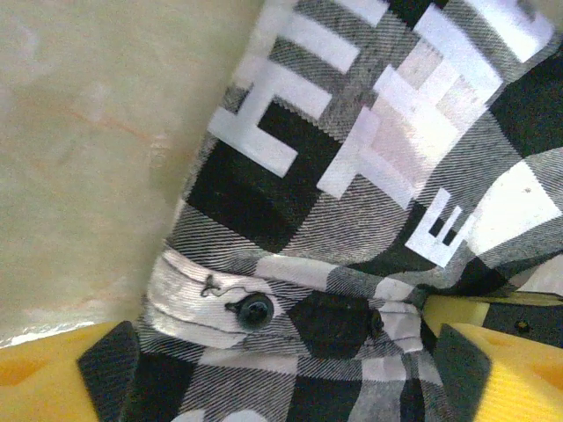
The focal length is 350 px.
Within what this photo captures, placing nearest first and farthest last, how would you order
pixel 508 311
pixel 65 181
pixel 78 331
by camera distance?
1. pixel 78 331
2. pixel 65 181
3. pixel 508 311

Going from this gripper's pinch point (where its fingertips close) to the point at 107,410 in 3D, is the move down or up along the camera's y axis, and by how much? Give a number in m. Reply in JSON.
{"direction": "down", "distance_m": 0.021}

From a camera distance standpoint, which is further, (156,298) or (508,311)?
(508,311)

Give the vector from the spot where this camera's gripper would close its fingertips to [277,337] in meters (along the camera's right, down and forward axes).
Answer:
(-0.003, 0.018, 0.036)

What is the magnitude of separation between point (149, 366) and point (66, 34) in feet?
0.334

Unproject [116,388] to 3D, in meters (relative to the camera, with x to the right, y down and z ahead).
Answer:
(-0.044, 0.047, 0.090)

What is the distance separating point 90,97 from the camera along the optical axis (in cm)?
10.2

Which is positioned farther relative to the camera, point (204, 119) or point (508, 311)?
point (508, 311)

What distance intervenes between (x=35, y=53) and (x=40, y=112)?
0.052 feet

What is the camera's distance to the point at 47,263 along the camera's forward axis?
10.5cm

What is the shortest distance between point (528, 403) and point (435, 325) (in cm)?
11.5

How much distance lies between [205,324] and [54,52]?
0.308 ft

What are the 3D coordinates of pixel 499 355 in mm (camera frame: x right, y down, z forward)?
(46, 31, 73)

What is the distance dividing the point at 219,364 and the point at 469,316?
118mm

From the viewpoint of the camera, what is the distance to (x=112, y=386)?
8.9 centimetres

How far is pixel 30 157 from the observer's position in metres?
0.097

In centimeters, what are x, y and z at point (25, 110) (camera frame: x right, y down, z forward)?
(-7.1, -2.8, 9.5)

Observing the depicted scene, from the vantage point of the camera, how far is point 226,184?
11.1 centimetres

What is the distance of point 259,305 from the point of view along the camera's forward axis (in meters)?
0.124

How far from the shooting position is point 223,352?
12.2 cm

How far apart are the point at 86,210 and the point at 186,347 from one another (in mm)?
56

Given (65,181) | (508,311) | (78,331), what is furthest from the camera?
(508,311)

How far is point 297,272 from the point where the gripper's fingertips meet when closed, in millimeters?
36

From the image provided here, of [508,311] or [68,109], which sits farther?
[508,311]

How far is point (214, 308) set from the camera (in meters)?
0.117

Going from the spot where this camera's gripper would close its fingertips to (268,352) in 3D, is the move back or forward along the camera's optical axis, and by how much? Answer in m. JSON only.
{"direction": "forward", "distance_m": 0.034}

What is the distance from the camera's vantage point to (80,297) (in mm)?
112
